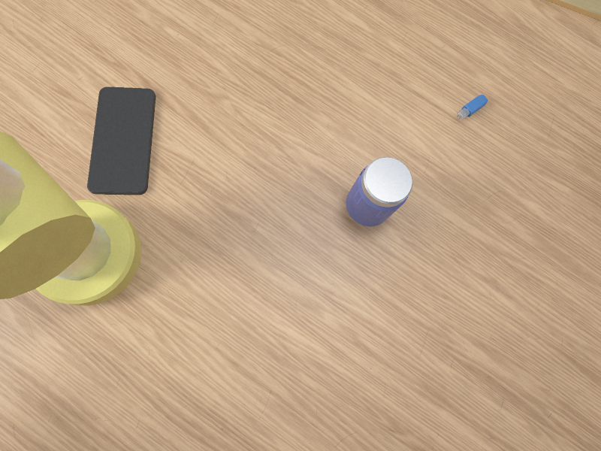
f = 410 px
Tell me how far into the scene the point at <128, 235> sits, measured from the camera.
approx. 48.7 centimetres
Distance of the jar @ <379, 191> from the lens?
approx. 46.2 centimetres
How long would a straight line from the jar @ <379, 191> to the plug @ <472, 107> be?
approx. 25.0 centimetres
What is the depth value of the plug @ <472, 107>?
approx. 59.9 centimetres
What's the range from the camera to the phone @ <122, 141>?
approx. 54.3 centimetres
